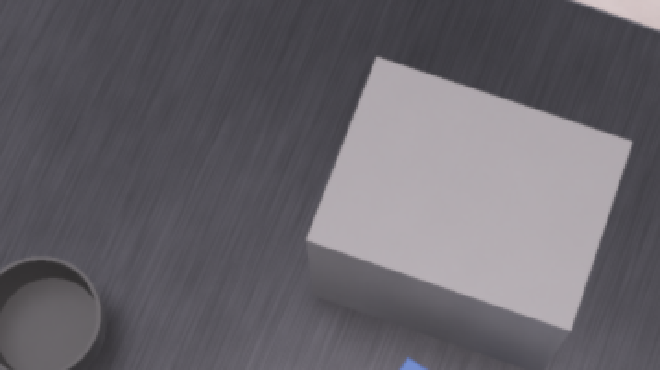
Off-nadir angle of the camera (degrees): 19
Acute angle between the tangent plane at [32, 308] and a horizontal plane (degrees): 0
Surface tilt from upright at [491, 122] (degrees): 90
